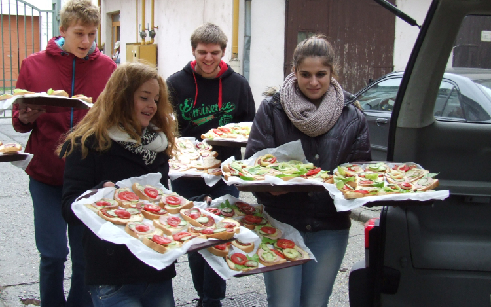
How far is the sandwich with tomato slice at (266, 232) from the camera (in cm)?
266.2
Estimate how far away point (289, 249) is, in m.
2.56
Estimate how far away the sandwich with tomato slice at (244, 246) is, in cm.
250.7
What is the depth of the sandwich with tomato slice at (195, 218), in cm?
248.4
